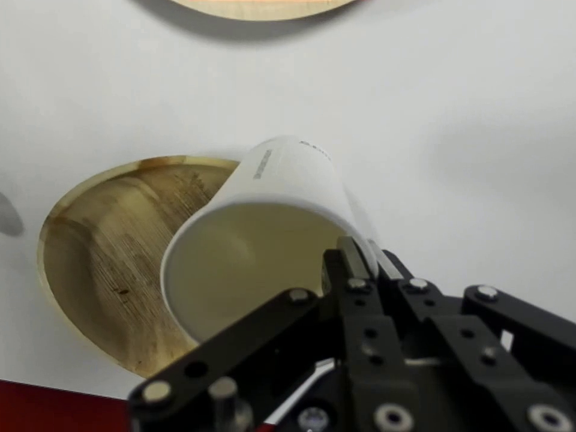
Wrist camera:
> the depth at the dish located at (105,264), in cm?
36.1 cm from the camera.
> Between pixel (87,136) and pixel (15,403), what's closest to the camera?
Pixel (87,136) is closer.
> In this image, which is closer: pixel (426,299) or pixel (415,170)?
Pixel (426,299), it seems.
